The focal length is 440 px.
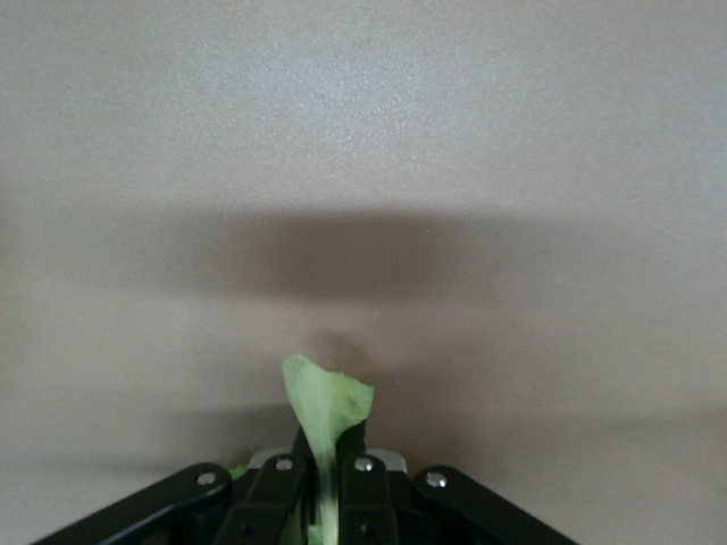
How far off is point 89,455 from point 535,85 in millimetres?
210

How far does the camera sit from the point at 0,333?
159 millimetres

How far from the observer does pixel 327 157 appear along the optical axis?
144mm

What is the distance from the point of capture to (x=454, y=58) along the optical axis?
0.449ft

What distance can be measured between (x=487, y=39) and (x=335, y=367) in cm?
12.0

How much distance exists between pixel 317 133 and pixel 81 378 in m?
0.125

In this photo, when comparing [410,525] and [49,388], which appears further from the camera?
[49,388]

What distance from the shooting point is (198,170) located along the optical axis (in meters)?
0.145

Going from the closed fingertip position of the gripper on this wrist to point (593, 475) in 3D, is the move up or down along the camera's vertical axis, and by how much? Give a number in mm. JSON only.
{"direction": "down", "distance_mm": 18}

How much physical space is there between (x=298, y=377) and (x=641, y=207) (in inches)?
5.04

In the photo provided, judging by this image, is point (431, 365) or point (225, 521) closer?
point (225, 521)

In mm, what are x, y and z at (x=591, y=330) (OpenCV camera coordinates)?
(80, 20, 156)

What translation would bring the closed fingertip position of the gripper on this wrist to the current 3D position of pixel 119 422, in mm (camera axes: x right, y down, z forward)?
(-83, -3, 2)

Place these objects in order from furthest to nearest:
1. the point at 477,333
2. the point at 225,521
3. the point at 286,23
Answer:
1. the point at 477,333
2. the point at 286,23
3. the point at 225,521

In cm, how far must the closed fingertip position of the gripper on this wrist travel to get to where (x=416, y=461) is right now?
3.3

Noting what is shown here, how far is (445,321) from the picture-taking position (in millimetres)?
156

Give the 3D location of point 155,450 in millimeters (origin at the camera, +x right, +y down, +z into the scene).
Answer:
(-82, 68, 169)

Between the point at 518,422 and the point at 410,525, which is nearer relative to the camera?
the point at 410,525

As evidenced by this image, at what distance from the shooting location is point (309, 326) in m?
0.157

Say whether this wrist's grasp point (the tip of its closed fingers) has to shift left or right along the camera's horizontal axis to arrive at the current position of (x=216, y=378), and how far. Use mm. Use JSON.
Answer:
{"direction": "left", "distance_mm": 44}

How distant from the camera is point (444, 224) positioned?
5.84 inches

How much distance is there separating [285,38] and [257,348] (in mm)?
104

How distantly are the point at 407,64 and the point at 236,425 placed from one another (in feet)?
0.462

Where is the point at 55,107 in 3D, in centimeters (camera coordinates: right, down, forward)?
(-10.1, -5.4, 14.1)

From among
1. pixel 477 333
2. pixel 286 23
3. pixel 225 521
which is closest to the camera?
pixel 225 521

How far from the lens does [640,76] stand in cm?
13.7

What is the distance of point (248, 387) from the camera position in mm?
162
